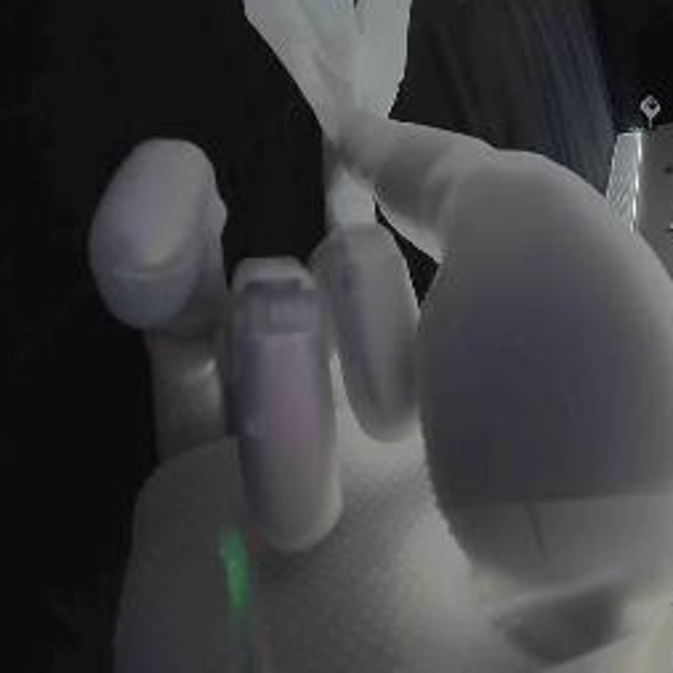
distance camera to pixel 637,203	155.8 centimetres.
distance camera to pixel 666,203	140.2 centimetres.
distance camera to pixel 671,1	116.6 centimetres.
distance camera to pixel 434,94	77.4 centimetres.
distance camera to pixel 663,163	155.9 centimetres.
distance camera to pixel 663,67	148.9 centimetres.
